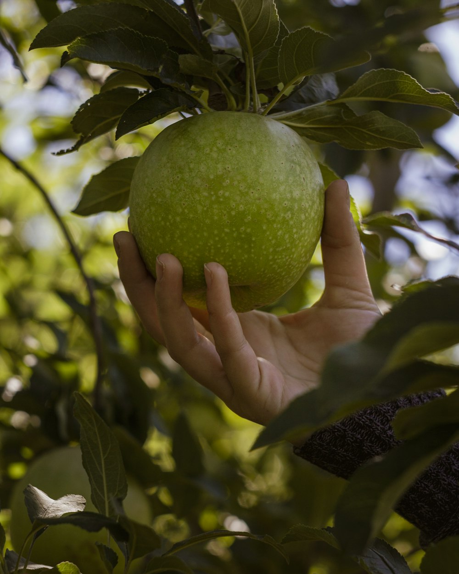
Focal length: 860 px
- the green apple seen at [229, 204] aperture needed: 8 centimetres.
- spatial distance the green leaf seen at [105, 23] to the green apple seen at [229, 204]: 9 centimetres.
